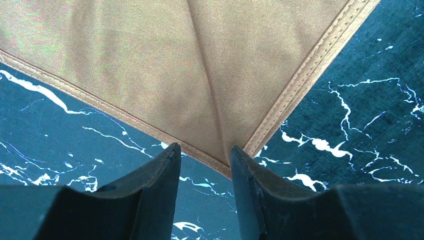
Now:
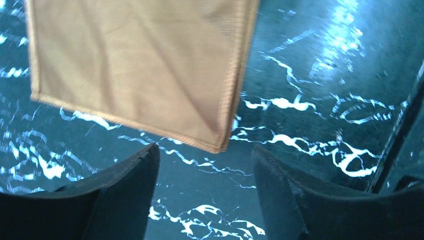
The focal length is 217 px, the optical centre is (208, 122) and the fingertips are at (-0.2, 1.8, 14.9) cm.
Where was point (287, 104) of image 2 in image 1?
[326, 147]
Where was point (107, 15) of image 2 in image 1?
out of view
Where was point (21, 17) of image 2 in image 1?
out of view
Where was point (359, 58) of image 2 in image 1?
[421, 124]
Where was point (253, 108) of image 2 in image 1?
[287, 141]
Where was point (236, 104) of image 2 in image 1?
[274, 130]
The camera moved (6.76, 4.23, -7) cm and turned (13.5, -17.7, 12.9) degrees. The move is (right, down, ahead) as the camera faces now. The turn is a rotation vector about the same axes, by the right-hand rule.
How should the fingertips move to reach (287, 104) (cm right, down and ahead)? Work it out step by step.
Same point in image 1: (326, 147)
Lens distortion: small
Corrected for the turn = (326, 147) rotated by (-13.5, 17.7, -12.9) degrees = (455, 170)
Disparity in x = 455 − 287 = 168 px
Pixels from centre = 455 − 208 = 247 px
Depth = (focal length × move right − pixels from centre × move ahead) ÷ disparity = (217 × 6.76 − 247 × (-7)) ÷ 168 = (1466.92 − (-1729)) ÷ 168 = 3195.92 ÷ 168 = 19.0 cm
Right of the camera = (x − centre x) × depth ÷ focal length = (287 − 208) × 19.0 ÷ 217 = 6.9 cm
Down from the camera = (y − centre y) × depth ÷ focal length = (104 − 122) × 19.0 ÷ 217 = -1.6 cm
From the fingertips = (right, down, depth) − fingertips = (6.9, -1.6, 19.0) − (-0.2, 1.8, 14.9) = (7.1, -3.4, 4.1) cm
Between the fingers? no
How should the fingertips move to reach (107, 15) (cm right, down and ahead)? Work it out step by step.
Same point in image 1: out of view, so can't triangulate
Depth ≈ 21.0 cm
Right of the camera ≈ -9.9 cm
Down from the camera ≈ -10.5 cm
From the fingertips = (right, down, depth) − fingertips = (-9.9, -10.5, 21.0) − (-0.2, 1.8, 14.9) = (-9.7, -12.3, 6.1) cm
Between the fingers? no
